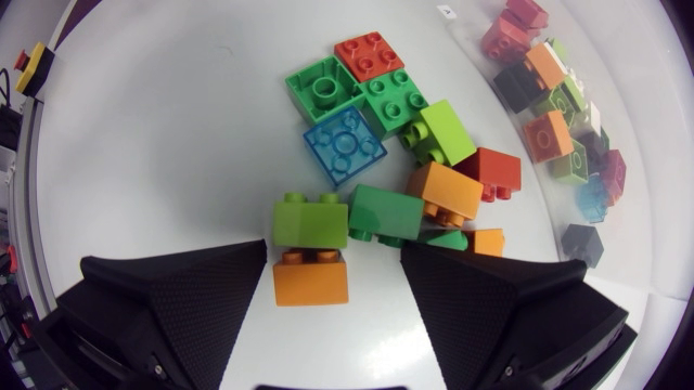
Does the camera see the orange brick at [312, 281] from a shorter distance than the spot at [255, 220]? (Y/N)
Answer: Y
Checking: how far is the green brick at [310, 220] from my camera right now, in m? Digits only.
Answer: 0.101
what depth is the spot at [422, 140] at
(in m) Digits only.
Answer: 0.123
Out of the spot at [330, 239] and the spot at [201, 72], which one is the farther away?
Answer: spot at [201, 72]
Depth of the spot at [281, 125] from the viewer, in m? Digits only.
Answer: 0.140
